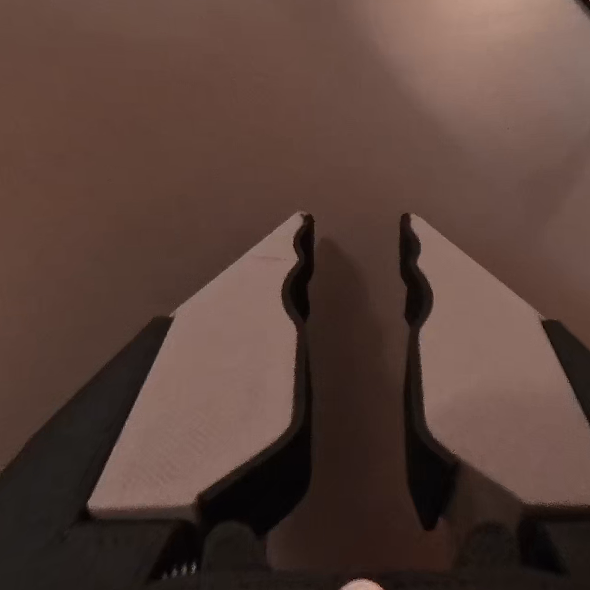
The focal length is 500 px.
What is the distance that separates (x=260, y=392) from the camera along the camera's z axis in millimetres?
81

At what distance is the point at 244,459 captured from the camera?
71 millimetres

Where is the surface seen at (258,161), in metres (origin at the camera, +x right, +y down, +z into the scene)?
(-0.011, -0.046, 0.168)

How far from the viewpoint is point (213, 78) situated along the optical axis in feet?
0.562

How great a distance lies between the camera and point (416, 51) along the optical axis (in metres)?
0.195

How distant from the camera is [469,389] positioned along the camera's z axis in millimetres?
78

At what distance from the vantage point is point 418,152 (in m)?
0.184

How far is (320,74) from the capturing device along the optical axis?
0.595ft

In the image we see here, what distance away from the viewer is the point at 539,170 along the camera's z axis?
0.640 feet

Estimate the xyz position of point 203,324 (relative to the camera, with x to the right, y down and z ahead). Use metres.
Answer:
(-0.016, 0.005, 0.097)

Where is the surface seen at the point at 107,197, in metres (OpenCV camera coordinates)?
(-0.053, -0.030, 0.155)

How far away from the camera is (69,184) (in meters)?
0.153
